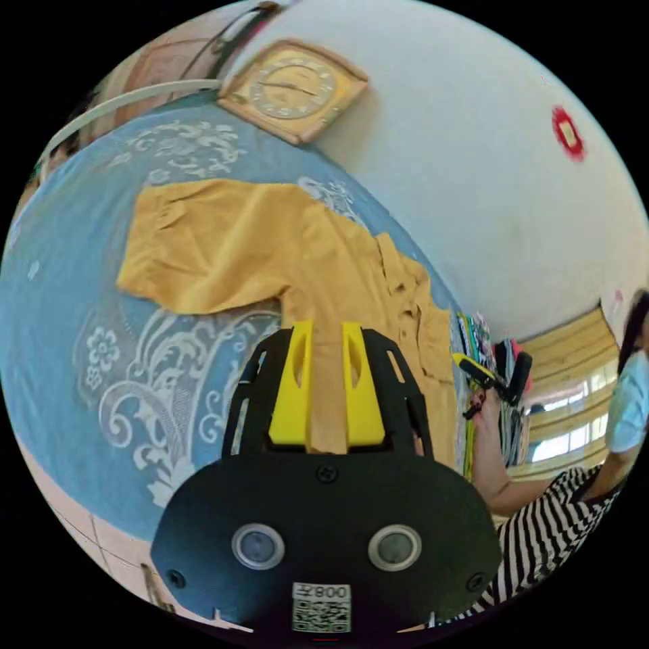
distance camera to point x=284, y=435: 6.2 cm
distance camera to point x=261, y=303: 25.8 cm
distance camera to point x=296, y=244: 32.8 cm
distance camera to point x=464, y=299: 112.8 cm
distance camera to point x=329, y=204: 46.5 cm
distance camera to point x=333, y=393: 27.9 cm
